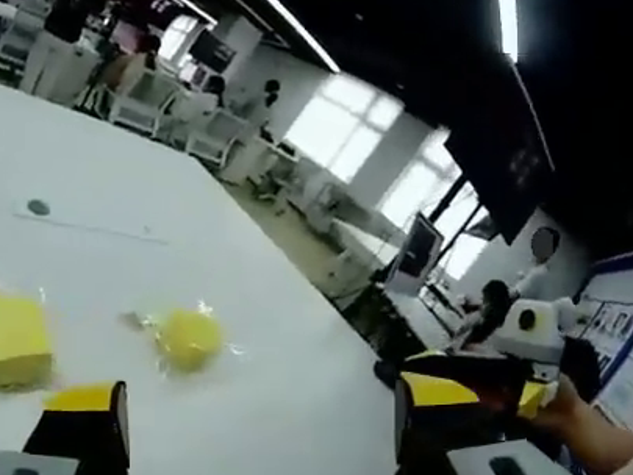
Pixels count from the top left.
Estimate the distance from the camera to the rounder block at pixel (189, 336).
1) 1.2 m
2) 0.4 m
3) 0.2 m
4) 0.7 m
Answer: 2
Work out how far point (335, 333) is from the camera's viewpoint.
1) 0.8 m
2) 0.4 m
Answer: 1
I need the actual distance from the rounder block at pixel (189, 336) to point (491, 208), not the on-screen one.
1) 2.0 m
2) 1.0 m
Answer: 2
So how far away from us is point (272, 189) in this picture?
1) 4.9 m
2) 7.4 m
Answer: 1
